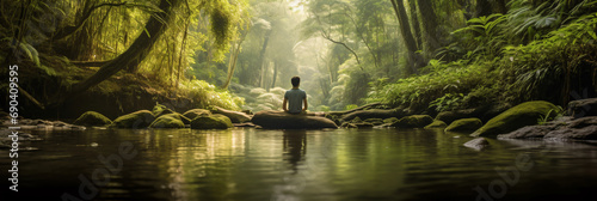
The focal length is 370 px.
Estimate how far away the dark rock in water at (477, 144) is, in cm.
428.5
